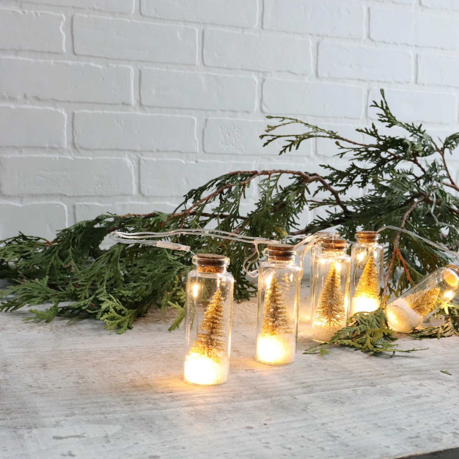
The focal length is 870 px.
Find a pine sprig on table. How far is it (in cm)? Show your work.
Position in the image: (363, 335)
Endpoints: (303, 353), (424, 349)
Apparent span = sqrt((424 - 303)^2 + (353 - 349)^2) = 121 px
Physical span: about 11.2 cm
Depth = focal length * physical span / apparent span = 870 * 11.2 / 121 = 80.5 cm
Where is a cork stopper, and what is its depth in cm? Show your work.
Position in the image: (210, 263)
Endpoints: (192, 261), (228, 264)
Apparent span = sqrt((228 - 192)^2 + (264 - 261)^2) = 36 px
Physical span: about 2.9 cm
Depth = focal length * physical span / apparent span = 870 * 2.9 / 36 = 70.1 cm
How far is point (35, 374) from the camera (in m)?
0.708
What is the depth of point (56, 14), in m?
1.212
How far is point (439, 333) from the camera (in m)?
0.856
